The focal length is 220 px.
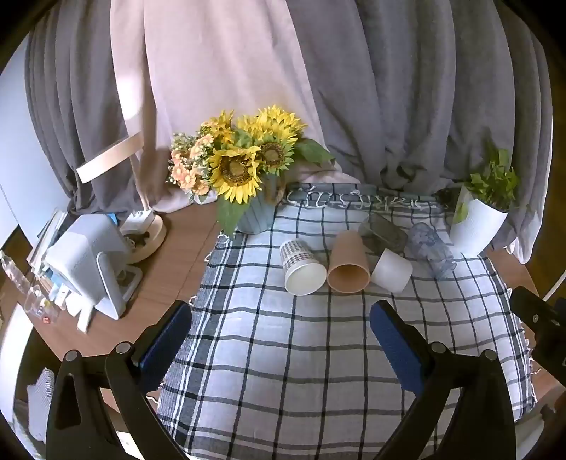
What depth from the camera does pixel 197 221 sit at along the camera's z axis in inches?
22.85

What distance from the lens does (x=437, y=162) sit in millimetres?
405

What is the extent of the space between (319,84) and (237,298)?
0.511 m

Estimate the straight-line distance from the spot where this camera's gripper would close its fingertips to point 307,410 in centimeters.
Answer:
23.1

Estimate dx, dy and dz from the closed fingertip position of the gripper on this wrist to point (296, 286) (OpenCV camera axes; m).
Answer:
(0.029, 0.045, 0.237)

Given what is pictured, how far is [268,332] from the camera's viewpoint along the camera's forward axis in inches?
13.06

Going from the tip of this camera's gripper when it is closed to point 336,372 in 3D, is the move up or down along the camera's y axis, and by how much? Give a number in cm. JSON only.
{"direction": "down", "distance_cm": 16.2}

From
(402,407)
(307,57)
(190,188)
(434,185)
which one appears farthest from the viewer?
(434,185)

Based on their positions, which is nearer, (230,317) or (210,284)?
(230,317)

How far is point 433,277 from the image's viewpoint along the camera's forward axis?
37.0 cm

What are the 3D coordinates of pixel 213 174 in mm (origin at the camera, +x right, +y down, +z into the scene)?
(-105, -103, 320)

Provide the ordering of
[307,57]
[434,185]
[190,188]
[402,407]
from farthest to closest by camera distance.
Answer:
[434,185] > [307,57] > [190,188] > [402,407]

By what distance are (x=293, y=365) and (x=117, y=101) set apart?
2.656ft

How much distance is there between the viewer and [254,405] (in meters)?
0.243

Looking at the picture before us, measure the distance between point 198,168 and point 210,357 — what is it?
11.90 inches

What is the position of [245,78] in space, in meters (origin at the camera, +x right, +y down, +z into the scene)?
(-0.079, -0.369, 0.392)

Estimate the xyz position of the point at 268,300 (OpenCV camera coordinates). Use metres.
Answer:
(-0.021, 0.107, 0.376)

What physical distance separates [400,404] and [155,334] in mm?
336

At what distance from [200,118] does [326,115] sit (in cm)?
31.2

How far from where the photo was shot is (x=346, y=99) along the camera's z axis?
386 mm

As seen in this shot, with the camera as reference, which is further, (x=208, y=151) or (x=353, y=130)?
(x=353, y=130)

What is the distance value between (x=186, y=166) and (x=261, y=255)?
0.778ft

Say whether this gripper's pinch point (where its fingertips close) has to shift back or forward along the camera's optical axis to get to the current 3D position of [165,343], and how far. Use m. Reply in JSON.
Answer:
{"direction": "back", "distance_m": 0.058}

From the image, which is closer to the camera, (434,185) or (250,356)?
(250,356)

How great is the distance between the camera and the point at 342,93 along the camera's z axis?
1.239 feet

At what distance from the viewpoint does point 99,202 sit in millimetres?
587

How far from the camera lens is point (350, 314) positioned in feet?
1.117
